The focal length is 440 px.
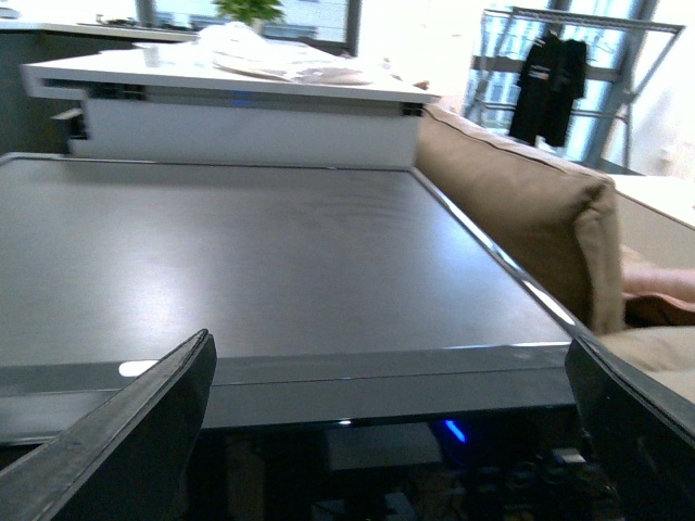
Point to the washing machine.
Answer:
(262, 262)

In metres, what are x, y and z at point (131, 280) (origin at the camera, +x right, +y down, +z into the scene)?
(-0.176, 0.011, 0.354)

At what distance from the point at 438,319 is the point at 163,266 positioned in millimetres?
240

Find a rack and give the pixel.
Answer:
[590, 20]

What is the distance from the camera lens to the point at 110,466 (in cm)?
6.4

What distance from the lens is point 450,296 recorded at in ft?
1.23

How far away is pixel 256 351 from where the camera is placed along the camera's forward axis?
0.943ft

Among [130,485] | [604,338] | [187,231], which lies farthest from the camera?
[604,338]

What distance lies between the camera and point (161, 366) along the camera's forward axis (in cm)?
8.4

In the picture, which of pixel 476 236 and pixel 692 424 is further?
pixel 476 236

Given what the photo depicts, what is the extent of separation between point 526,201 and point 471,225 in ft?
0.65

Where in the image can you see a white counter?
[216, 92]

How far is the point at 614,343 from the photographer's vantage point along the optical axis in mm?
570

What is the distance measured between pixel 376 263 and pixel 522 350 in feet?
0.53

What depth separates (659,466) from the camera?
7.4cm

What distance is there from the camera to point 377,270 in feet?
1.33

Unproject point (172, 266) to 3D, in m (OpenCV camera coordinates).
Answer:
(-0.154, 0.000, 0.381)

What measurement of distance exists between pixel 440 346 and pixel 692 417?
0.789ft

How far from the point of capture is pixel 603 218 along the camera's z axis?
0.58 metres

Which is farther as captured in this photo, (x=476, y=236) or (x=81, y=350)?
(x=476, y=236)
